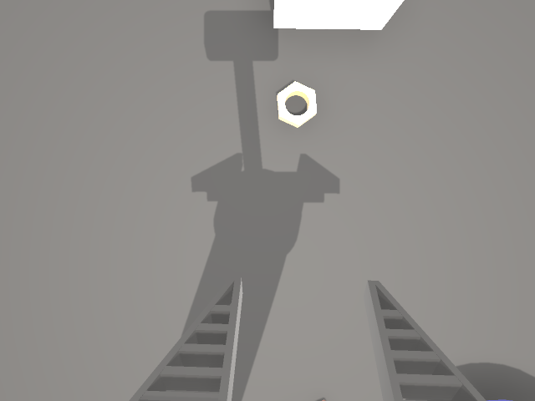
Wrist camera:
Could you work out how far sideways the hand has to go to line up with the spot at pixel (135, 30)?

140 mm to the left.

How much more must the gripper move forward for its fingers to be level with the nut at (301, 93)?

216 mm.

Which way is the spot at pixel (459, 195) from the gripper, left or right?

Right.

gap between jaw tips and the spot at pixel (533, 72)?

325 mm.

